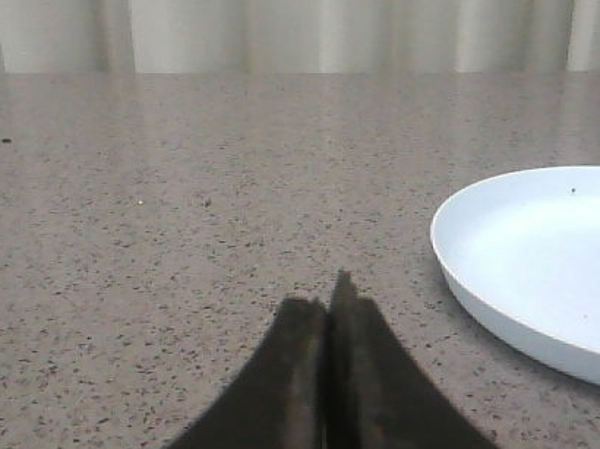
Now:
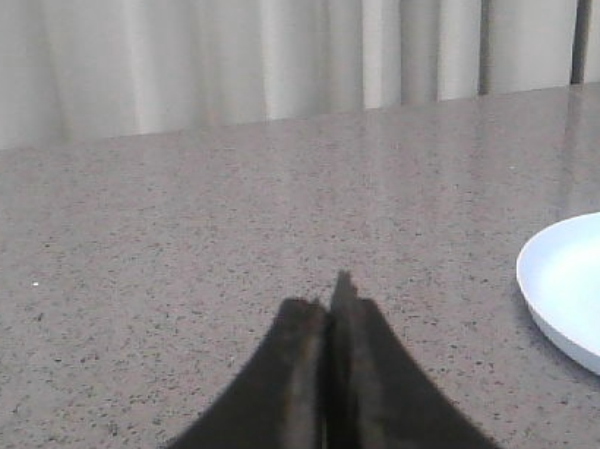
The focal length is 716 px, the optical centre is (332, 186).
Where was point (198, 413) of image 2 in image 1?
hidden
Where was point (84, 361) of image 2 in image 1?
[248, 246]
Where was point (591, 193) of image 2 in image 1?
out of view
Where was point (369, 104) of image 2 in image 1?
[572, 68]
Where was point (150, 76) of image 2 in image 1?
[339, 12]
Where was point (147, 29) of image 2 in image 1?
out of view
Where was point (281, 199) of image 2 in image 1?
[470, 136]
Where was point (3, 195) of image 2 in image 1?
[184, 107]
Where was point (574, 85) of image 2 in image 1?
out of view
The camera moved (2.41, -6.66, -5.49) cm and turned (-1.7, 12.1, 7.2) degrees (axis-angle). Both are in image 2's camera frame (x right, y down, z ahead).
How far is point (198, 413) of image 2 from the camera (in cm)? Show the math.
Match in image 1: hidden, so can't triangulate
Depth ≈ 34.9 cm
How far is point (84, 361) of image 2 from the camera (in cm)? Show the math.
Match in image 1: (248, 246)
Lens distortion: small
Corrected for the turn = (248, 246) rotated by (1.7, -12.1, -7.2) degrees = (97, 247)
Parallax in y = 247 - 361 = -114 px
Pixels from centre = 247 - 186 = 61 px
Depth = (focal length · move down - pixels from centre · move ahead) / parallax = (716 · (-6.66) - 61 · (-5.49)) / (-114) = (-4768.56 - (-334.89)) / (-114) = -4433.67 / (-114) = 38.9 cm
